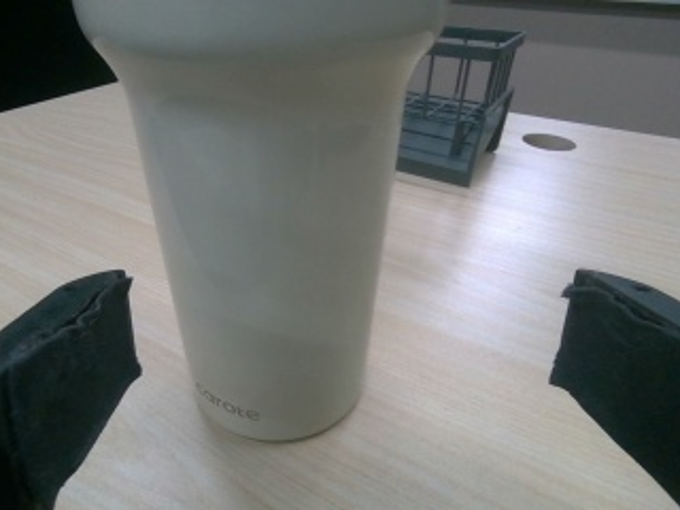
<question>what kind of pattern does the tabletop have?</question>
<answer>light wood grain</answer>
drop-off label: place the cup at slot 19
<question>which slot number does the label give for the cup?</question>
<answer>slot 19</answer>
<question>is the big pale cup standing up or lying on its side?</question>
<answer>it's standing upright on the table.</answer>
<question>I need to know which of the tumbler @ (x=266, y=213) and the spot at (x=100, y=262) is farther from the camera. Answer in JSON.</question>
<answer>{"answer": "spot at (x=100, y=262)"}</answer>
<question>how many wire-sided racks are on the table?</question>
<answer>there is one rack.</answer>
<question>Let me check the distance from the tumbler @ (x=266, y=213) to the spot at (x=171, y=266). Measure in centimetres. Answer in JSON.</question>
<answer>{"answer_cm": 4.5}</answer>
